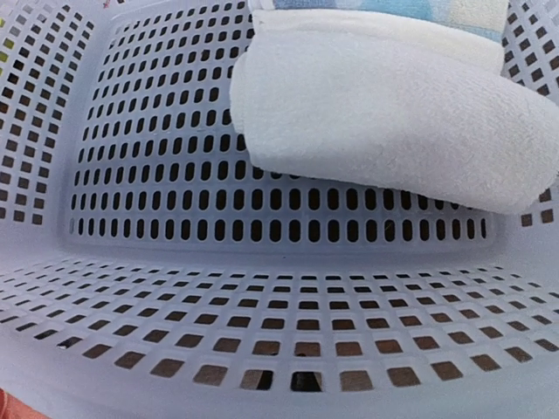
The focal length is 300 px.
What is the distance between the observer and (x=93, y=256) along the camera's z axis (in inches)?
6.71

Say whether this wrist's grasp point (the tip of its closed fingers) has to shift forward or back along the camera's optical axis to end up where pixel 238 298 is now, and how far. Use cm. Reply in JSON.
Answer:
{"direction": "forward", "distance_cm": 3.2}

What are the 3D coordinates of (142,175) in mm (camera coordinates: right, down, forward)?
(-91, -21, 176)

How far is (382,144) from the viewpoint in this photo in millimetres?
109

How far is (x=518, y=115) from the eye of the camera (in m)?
0.092

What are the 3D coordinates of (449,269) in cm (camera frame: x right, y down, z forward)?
(9.3, 3.5, 14.6)

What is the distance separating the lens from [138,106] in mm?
185

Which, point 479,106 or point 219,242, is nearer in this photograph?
point 479,106

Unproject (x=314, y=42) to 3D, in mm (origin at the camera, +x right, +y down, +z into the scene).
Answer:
(13, -70, 112)

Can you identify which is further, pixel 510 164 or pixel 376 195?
pixel 376 195

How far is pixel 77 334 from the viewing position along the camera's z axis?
0.270ft

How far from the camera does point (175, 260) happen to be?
6.41 inches

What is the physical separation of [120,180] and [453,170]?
196 millimetres

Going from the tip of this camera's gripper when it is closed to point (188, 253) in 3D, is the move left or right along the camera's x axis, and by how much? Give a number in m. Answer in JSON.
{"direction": "left", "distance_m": 0.057}

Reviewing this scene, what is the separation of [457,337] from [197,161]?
0.160 meters

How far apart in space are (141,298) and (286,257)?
77 mm

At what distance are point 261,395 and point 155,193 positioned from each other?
0.142 m

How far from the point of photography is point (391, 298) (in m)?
0.121

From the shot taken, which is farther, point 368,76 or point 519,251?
point 519,251

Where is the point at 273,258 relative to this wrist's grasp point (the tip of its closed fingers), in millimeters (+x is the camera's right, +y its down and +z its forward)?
(-7, -27, 65)

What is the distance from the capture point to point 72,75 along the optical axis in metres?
0.182

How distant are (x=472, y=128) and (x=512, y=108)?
2.3 cm

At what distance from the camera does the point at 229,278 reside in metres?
0.146

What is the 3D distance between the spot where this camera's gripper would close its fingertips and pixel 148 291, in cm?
7.6

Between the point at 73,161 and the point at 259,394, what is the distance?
0.695 ft
